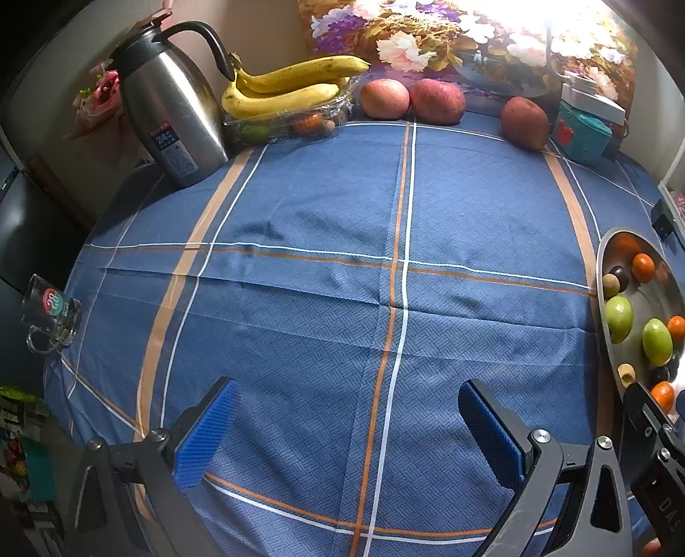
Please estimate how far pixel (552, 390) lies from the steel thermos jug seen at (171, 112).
50.3cm
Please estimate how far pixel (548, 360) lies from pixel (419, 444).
12.4cm
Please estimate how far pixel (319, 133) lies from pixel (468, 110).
25.1cm
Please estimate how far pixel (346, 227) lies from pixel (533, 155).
29.1cm
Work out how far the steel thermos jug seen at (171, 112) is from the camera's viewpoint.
21.4cm
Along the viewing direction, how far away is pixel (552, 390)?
15.2cm
